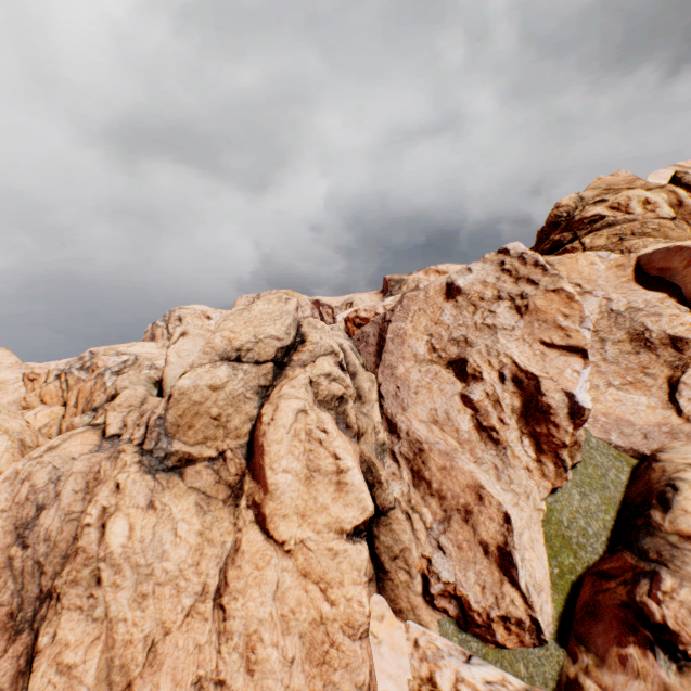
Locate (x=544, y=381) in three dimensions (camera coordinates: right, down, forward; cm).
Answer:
(423, 77, 739)

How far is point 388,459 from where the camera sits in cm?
830

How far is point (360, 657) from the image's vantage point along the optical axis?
4.86m

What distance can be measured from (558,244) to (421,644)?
47.0 ft

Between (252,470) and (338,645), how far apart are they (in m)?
3.31

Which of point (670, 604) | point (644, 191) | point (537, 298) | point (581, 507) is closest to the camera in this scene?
point (670, 604)

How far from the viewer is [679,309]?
9.28 meters

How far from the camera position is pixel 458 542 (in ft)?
21.9

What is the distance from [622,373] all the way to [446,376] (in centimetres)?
470

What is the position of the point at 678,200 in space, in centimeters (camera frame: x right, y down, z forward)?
(1241, -540, 1292)

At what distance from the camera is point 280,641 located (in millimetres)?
5111

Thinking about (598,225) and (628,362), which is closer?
(628,362)

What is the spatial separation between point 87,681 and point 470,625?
245 inches

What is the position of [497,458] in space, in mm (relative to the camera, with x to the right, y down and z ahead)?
(3253, 2427, 7428)

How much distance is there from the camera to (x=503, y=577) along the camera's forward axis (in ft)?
19.8

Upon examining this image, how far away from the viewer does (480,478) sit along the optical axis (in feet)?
23.2

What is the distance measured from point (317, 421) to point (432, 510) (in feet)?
10.4

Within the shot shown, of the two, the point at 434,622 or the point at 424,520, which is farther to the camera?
the point at 424,520

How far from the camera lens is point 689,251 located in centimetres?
942

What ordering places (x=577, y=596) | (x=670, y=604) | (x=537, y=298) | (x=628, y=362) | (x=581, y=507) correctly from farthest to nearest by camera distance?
1. (x=628, y=362)
2. (x=537, y=298)
3. (x=581, y=507)
4. (x=577, y=596)
5. (x=670, y=604)

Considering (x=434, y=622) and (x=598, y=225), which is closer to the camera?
(x=434, y=622)

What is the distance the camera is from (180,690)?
5.04m

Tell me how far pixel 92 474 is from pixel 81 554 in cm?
185
